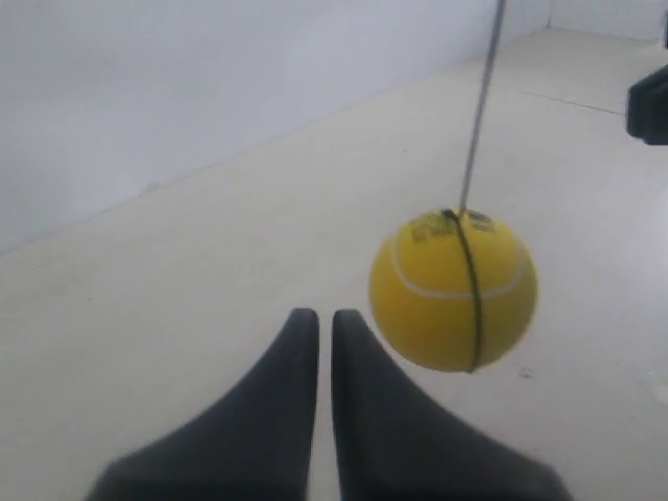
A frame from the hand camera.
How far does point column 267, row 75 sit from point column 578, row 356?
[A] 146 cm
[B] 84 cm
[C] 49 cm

C

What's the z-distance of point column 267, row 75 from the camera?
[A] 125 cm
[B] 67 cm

B

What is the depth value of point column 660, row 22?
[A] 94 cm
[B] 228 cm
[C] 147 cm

A

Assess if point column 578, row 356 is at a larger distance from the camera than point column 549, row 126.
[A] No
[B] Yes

A

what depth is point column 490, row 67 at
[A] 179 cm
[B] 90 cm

B

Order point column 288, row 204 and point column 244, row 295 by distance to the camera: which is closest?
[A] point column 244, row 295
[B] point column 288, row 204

A

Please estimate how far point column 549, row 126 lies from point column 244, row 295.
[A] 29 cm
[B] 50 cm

B

